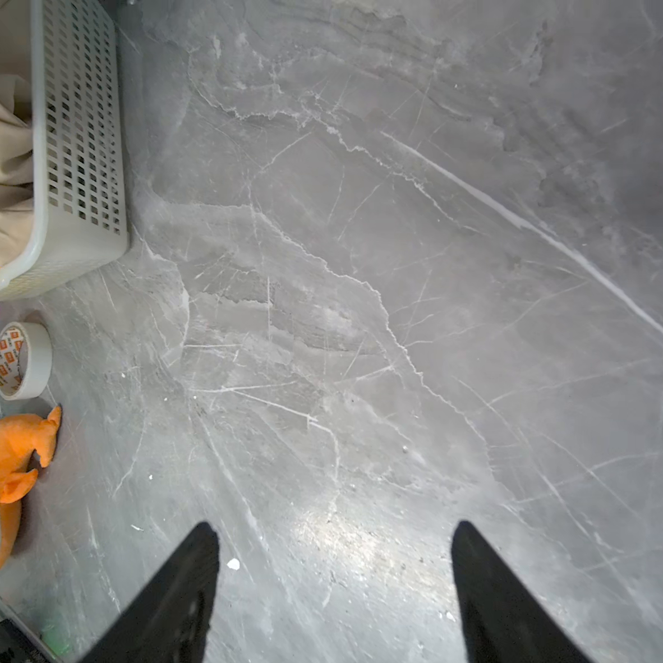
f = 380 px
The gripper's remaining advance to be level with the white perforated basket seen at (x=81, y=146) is 13 in.
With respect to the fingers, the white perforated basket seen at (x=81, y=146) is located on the left.
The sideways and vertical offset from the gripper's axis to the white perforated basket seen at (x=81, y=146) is 9 in to the left and 3 in up.
